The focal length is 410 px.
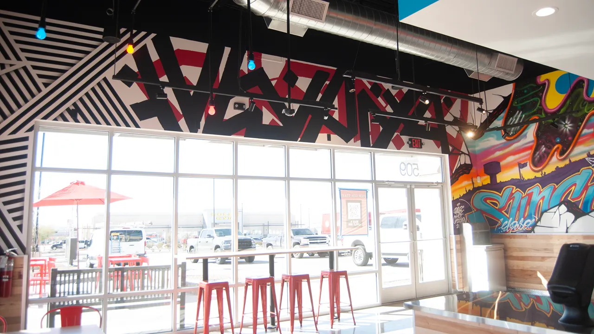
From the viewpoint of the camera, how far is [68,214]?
5.34 m

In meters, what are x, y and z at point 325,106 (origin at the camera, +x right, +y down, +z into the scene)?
(0.42, -0.90, 6.14)

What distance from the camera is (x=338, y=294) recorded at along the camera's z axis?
20.1ft

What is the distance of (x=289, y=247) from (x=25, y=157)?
3924mm

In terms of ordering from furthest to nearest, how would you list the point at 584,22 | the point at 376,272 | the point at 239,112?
the point at 376,272
the point at 239,112
the point at 584,22

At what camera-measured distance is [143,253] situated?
5.70 meters

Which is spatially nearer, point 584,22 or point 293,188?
point 584,22

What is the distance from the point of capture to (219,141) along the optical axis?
6.38 meters

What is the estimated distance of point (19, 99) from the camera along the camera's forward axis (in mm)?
4973

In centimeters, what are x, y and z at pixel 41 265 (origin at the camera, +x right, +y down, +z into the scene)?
(-311, 120, 505)

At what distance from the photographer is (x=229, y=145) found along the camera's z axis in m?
6.48

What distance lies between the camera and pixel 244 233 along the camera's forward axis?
21.1 feet

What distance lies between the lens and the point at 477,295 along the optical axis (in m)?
3.26

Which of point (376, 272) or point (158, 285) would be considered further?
point (376, 272)

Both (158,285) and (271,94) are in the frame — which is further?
(271,94)

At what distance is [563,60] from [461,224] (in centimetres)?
489

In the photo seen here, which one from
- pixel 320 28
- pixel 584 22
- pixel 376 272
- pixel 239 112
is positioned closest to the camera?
pixel 584 22

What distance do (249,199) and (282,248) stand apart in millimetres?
1006

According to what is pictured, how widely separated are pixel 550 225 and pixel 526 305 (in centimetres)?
581

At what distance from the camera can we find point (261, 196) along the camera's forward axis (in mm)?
6668

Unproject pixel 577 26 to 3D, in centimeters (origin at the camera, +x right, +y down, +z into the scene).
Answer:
(236, -118, 347)

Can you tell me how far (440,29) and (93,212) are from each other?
15.4 ft

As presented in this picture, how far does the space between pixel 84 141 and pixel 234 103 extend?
2.16 m
